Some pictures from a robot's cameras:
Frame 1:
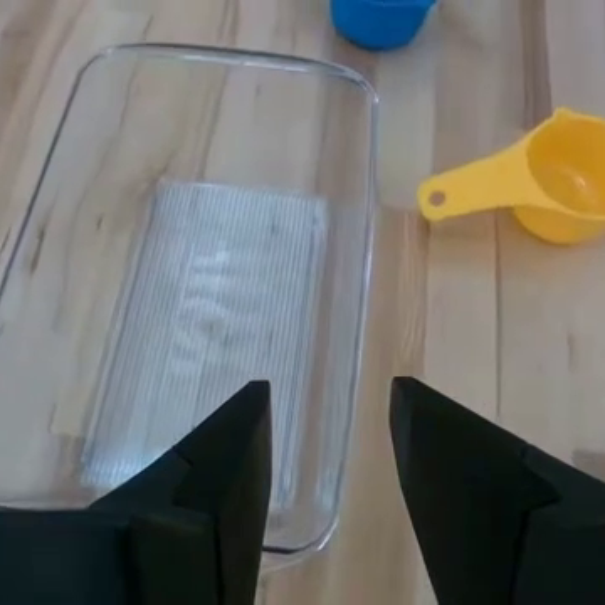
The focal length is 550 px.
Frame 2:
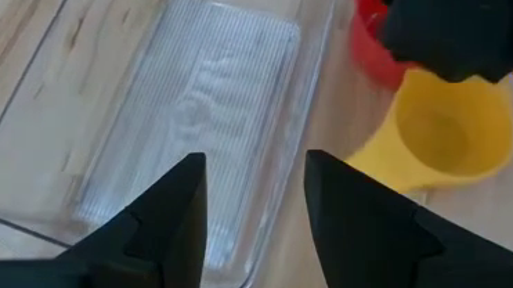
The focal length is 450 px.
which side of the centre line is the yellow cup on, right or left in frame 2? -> right
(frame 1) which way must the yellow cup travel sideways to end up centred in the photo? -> left
